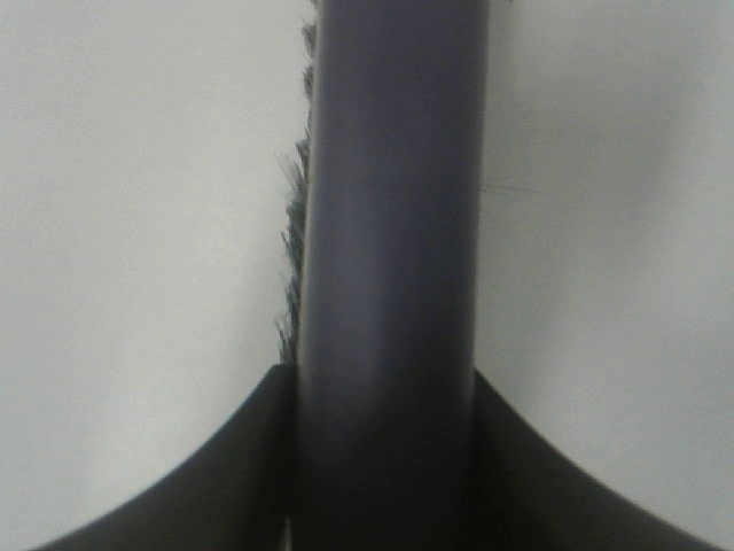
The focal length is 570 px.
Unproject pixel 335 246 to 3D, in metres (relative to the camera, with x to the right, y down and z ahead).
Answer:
(-0.005, -0.002, 0.098)

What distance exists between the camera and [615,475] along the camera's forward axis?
19.3 cm

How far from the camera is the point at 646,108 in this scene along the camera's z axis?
0.179 m

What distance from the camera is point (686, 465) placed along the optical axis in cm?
19.3

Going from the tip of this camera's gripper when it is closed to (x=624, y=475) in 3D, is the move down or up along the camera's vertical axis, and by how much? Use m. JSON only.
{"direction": "down", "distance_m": 0.042}

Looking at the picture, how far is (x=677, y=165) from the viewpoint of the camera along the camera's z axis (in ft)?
0.593

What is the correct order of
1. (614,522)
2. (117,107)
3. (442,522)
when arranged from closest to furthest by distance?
(614,522)
(442,522)
(117,107)

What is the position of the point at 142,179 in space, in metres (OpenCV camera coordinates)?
(-0.070, -0.024, 0.180)

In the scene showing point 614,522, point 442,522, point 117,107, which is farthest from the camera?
point 117,107

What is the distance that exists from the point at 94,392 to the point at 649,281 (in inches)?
7.18

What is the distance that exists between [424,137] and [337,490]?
0.060m

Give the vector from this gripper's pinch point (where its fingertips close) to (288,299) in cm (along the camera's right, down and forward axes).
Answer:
(-2.6, -1.7, 6.4)

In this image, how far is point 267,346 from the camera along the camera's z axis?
18.6cm

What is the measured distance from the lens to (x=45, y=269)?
7.20 inches

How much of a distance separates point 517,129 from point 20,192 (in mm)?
156

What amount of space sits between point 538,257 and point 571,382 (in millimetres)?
43

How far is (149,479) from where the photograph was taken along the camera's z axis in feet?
0.629

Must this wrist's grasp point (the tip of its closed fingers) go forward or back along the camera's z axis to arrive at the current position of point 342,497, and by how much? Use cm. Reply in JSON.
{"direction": "back", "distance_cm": 2.7}

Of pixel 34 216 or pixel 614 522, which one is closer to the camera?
pixel 614 522

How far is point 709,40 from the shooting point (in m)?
0.176

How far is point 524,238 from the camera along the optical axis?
0.183m

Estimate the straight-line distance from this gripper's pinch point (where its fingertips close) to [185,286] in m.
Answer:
0.089

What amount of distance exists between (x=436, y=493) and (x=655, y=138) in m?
0.139

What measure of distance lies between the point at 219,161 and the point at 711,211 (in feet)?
0.509

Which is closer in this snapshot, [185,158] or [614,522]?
[614,522]

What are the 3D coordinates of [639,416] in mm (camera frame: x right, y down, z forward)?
(90, 53, 190)
